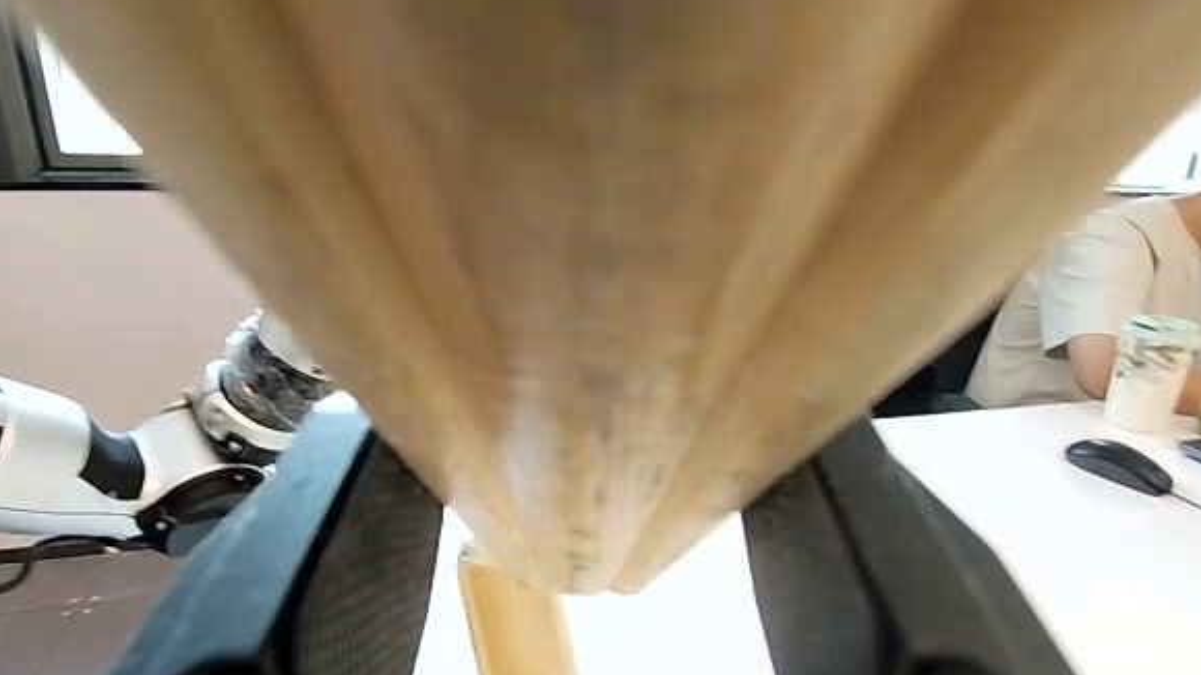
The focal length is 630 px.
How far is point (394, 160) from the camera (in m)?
0.041
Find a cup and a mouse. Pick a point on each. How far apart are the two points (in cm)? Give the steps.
Cup: pixel (1144, 371), depth ≈ 77.4 cm
Mouse: pixel (1123, 462), depth ≈ 67.5 cm
Offset in the image plane ≈ 14.0 cm
Depth offset = 77.4 - 67.5 = 9.9 cm
Total distance = sqrt(offset in the image plane^2 + depth offset^2) = sqrt(14.0^2 + 9.9^2) = 17.1 cm
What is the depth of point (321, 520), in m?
0.062
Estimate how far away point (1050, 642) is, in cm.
5.1
